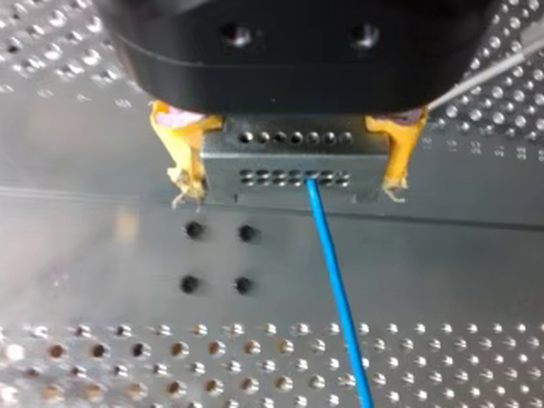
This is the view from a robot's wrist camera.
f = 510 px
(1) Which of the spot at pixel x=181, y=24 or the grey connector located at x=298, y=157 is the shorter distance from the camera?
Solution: the spot at pixel x=181, y=24
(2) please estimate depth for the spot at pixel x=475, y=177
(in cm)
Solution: 35.5 centimeters
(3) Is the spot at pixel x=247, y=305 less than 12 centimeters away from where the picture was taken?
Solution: nope
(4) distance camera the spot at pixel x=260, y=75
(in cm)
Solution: 8.0 centimeters
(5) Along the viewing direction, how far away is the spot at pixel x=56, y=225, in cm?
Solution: 27.5 centimeters
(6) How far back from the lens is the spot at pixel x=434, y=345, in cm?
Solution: 32.9 centimeters
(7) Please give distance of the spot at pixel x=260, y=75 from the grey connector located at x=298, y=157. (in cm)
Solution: 3.9 centimeters
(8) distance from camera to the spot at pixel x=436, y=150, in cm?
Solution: 34.9 centimeters
